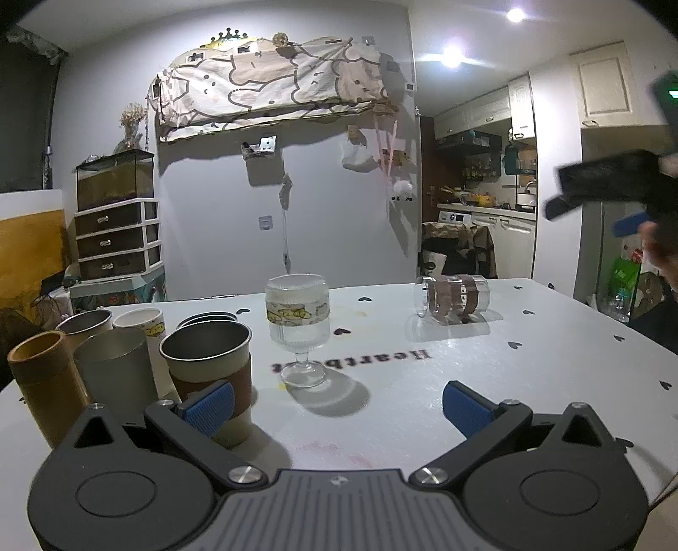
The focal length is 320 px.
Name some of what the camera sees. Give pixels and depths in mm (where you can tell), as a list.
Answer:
- yellow band [297,313]
- table [530,365]: 387 mm

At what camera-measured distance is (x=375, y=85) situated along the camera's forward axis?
41.98 inches

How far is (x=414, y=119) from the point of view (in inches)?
46.84

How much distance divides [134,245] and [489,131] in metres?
3.032

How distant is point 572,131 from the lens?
4.187 feet

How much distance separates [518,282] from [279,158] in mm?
1006

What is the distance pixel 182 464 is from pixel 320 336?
0.300m

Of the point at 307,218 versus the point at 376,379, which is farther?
the point at 307,218

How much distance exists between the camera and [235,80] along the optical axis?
1.006 m

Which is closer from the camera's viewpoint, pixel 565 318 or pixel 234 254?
pixel 565 318

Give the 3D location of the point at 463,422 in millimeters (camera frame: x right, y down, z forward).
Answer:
(52, 48, 119)

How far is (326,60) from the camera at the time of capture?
1035 mm

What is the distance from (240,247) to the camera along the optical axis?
1.284 meters

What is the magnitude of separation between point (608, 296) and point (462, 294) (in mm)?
1754

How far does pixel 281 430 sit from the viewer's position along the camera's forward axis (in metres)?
0.298

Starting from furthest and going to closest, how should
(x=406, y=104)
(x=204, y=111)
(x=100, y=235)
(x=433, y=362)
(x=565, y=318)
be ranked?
(x=406, y=104) > (x=204, y=111) > (x=100, y=235) > (x=565, y=318) > (x=433, y=362)

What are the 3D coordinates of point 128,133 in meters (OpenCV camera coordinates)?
(-0.863, -0.719, 0.933)

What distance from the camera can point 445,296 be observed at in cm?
54.1
